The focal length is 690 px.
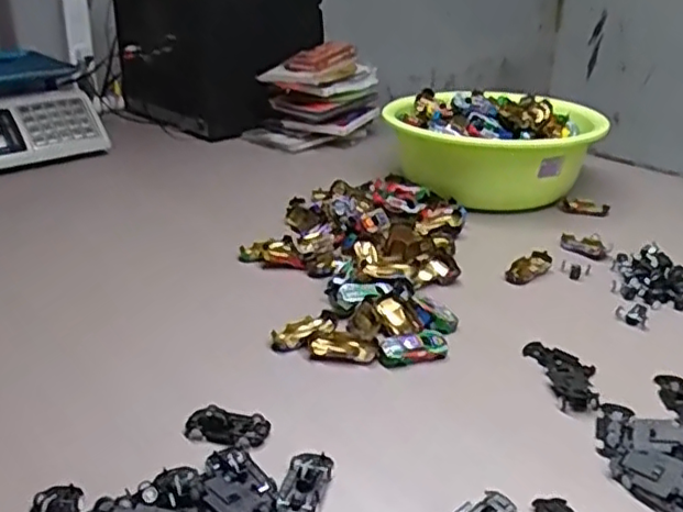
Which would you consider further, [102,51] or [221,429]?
[102,51]

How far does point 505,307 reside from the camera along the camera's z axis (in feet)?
2.380

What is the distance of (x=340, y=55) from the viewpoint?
119.8 centimetres

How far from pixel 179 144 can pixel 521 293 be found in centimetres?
80.2

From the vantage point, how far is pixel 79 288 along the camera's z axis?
1.393 m

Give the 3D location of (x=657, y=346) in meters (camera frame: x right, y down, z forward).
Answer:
(0.296, 0.085, 0.646)

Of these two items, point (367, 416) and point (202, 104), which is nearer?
point (367, 416)

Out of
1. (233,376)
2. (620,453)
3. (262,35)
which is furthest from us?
(262,35)

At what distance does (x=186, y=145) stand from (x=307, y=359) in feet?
2.591

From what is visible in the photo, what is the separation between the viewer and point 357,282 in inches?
28.39

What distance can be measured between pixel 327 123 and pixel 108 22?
53.1 centimetres

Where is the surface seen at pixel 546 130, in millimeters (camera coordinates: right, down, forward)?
(301, -185, 1014)

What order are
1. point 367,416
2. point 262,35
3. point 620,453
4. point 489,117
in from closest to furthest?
point 620,453, point 367,416, point 489,117, point 262,35

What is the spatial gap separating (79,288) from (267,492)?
104.3 centimetres

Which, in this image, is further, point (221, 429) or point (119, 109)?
point (119, 109)

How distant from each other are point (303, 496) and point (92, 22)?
3.724 feet

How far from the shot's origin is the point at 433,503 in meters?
0.466

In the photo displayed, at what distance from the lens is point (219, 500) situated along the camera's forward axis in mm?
453

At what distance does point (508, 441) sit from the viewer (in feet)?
1.729

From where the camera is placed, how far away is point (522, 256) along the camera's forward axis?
2.658ft

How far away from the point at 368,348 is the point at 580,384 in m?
0.185

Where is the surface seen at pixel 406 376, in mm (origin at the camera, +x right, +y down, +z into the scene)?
(57, 106, 608)

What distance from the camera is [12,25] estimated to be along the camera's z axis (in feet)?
5.991
